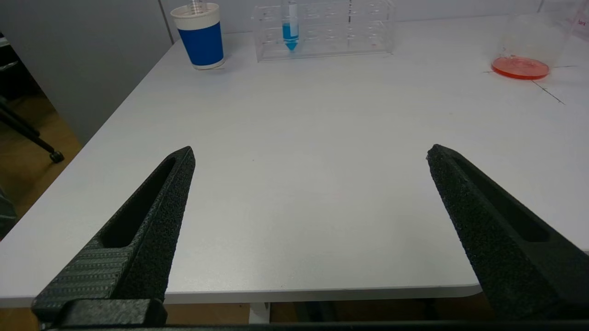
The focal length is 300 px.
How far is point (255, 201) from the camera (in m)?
0.28
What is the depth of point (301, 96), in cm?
42.2
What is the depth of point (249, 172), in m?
0.31
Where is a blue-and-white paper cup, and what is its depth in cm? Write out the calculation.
Location: (199, 25)
Endpoints: (181, 39), (221, 34)
Size in the image = sqrt((221 - 181)^2 + (39 - 34)^2) = 40 px
Actual size: about 6.4 cm
Depth = focal length * actual size / size in the image = 300 * 6.4 / 40 = 48.0 cm
